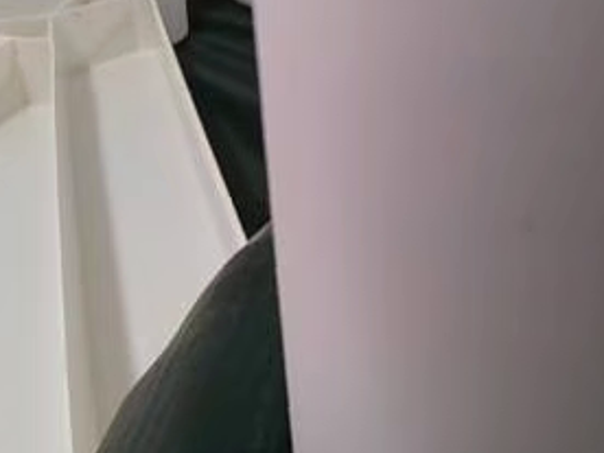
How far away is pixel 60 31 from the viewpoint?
0.428 metres

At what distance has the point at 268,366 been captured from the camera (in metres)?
0.066

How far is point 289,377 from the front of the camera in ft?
0.202

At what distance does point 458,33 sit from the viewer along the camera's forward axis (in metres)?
0.048

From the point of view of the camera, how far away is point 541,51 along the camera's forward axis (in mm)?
47

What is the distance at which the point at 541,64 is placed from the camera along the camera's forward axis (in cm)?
4.7

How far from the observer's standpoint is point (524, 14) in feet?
0.152
